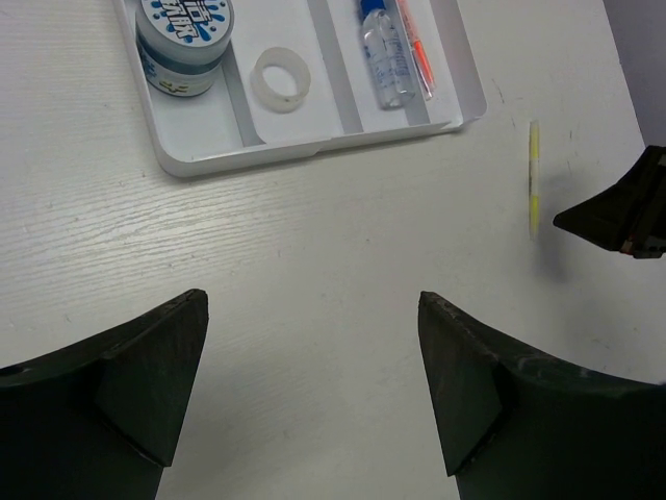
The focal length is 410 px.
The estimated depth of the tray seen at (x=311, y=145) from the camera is 13.5 inches.
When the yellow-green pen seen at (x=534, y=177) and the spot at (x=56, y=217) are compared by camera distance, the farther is the yellow-green pen seen at (x=534, y=177).
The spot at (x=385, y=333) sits 15.4 inches from the camera.
